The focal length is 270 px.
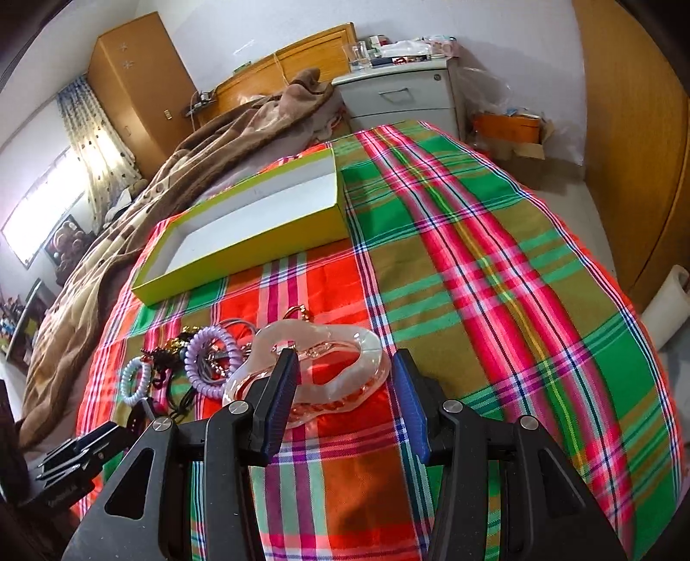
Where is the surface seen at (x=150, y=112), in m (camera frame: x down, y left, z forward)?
(-1.322, 1.433, 1.240)

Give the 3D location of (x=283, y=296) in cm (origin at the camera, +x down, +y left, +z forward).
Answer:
(0.5, 4.7, 20.4)

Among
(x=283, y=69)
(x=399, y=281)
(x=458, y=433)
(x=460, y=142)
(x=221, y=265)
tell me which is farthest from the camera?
(x=283, y=69)

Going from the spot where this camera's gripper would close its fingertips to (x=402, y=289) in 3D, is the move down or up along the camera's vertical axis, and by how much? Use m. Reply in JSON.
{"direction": "up", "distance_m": 0.037}

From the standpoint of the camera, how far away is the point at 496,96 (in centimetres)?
72.4

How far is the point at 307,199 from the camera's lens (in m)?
0.288

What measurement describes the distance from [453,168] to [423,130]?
14.7 centimetres

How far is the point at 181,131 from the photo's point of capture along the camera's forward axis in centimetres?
150.0

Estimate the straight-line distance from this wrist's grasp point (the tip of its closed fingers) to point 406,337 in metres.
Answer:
0.042

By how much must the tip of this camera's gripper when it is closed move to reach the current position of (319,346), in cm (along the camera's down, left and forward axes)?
(-0.8, 1.3, 0.4)

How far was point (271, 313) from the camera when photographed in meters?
0.196

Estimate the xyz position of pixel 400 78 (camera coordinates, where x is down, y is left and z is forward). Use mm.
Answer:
(-662, -179, 622)

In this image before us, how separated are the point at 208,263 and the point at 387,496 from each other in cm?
23.2

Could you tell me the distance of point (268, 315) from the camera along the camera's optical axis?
0.196 m

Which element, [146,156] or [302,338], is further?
[146,156]

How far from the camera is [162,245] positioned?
0.325 m

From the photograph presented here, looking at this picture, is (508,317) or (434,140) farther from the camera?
(434,140)

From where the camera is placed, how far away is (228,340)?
0.541 ft

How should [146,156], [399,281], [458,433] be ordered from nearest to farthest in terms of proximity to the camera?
1. [458,433]
2. [399,281]
3. [146,156]

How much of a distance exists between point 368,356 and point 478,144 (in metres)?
1.041

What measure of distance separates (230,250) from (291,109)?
0.782m

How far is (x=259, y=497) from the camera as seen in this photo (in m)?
0.107

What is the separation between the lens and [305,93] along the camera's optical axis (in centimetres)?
75.4

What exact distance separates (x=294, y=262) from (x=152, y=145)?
2.138m

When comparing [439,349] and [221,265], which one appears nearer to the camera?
[439,349]

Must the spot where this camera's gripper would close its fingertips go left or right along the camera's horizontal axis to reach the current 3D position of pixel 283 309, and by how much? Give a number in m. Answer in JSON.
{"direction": "left", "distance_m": 0.046}

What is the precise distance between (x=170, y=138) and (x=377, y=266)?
2160 mm
